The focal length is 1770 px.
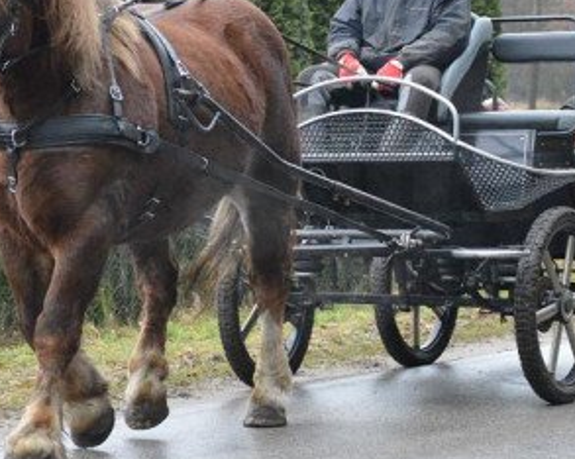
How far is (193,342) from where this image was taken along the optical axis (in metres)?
10.7

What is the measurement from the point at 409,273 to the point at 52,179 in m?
2.46

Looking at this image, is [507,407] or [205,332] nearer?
[507,407]

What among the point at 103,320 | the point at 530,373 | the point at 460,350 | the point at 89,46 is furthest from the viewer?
the point at 103,320

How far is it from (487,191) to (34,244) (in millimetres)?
2591

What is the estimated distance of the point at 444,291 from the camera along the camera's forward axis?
842 cm

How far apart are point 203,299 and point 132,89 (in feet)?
6.35

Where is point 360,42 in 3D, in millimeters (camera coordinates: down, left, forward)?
(-958, -371, 9026)

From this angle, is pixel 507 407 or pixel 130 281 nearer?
pixel 507 407

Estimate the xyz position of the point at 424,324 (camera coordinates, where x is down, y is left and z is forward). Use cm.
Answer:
(58, -84, 1091)

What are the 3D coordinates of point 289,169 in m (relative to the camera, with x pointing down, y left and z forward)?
(-0.27, -0.01, 7.87)

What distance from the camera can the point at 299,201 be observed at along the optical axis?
7811mm

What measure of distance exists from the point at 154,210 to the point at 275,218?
3.72 feet

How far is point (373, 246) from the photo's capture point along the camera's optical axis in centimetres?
802

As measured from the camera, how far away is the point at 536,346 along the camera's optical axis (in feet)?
25.4

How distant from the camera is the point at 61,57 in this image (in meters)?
6.32

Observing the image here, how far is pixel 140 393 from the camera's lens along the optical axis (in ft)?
23.8

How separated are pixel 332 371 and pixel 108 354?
1.37 metres

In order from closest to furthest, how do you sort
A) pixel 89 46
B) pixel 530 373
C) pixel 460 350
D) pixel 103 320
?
pixel 89 46
pixel 530 373
pixel 460 350
pixel 103 320

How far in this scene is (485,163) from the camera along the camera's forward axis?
8284mm

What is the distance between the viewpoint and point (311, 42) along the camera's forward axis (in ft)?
55.8

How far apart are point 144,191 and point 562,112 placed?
2.81 metres

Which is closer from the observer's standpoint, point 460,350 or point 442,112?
point 442,112
